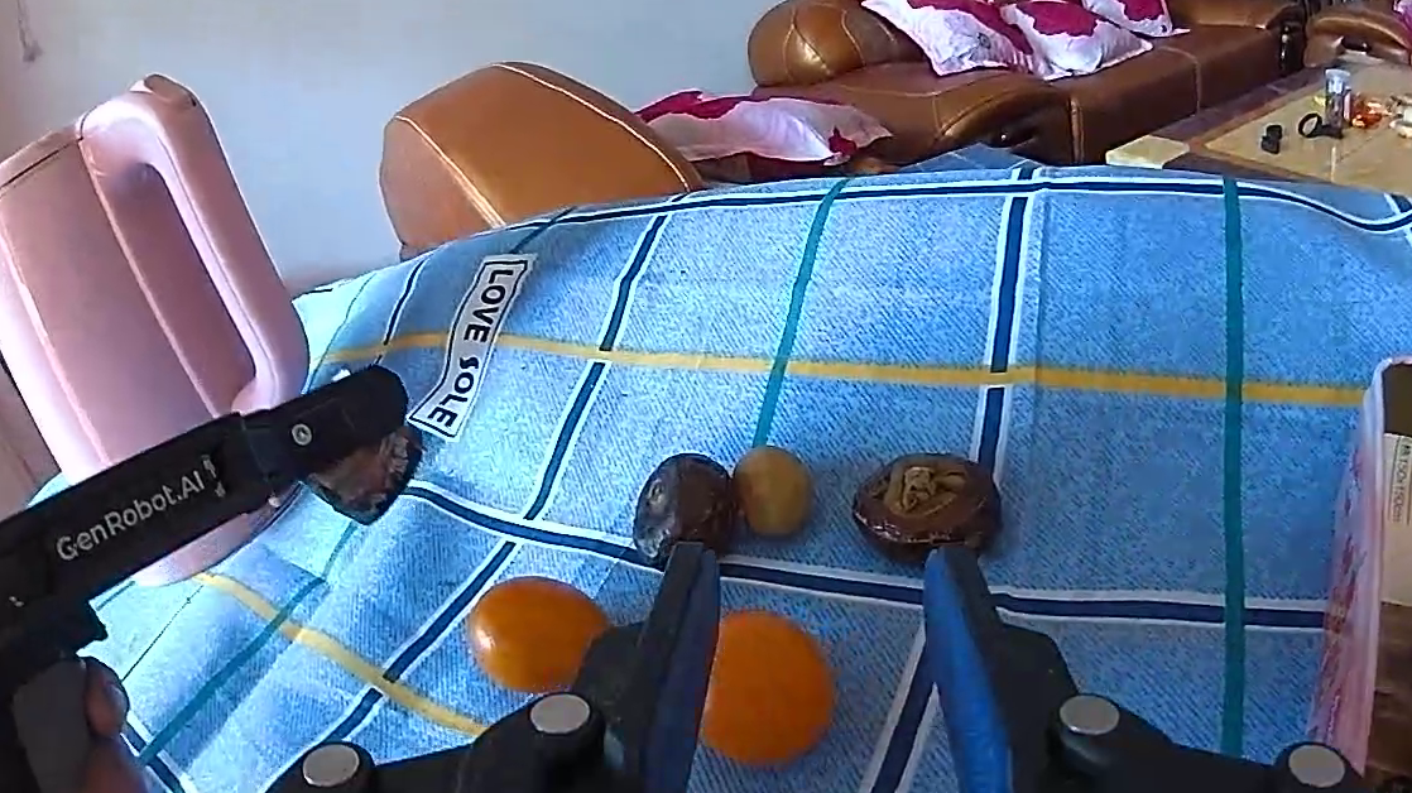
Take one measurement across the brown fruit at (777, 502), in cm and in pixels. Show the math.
True span ≈ 2.9 cm
Edge pixels: (765, 444), (784, 536)
Apparent span = sqrt((784 - 765)^2 + (536 - 444)^2) = 94 px
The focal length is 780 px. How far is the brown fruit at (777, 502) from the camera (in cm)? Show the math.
Depth = focal length * true span / apparent span = 780 * 2.9 / 94 = 24.1 cm
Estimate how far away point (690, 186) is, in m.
1.026
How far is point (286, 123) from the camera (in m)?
1.704
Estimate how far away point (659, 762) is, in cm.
7.8
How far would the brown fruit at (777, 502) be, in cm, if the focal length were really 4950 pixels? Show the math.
Depth = focal length * true span / apparent span = 4950 * 2.9 / 94 = 152.7 cm
